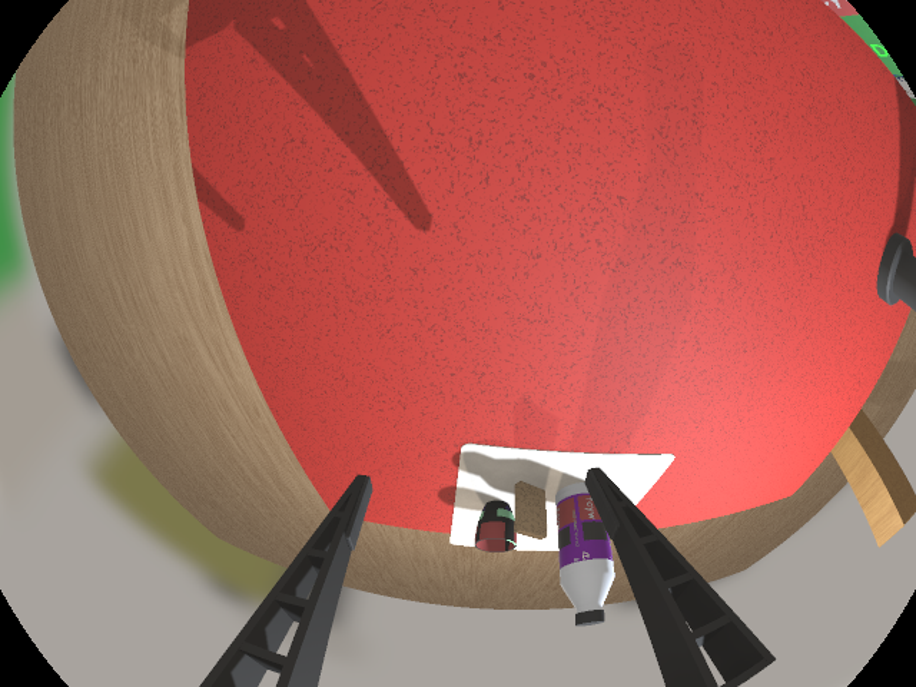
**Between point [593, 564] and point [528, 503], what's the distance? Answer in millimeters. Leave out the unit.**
101

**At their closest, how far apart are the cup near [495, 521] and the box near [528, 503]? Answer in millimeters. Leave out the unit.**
31

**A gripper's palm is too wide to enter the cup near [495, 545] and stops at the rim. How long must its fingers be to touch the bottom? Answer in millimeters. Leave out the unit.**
49

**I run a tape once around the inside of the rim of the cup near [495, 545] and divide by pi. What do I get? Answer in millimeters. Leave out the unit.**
46

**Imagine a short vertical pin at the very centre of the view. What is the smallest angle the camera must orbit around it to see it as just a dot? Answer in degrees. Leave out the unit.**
34

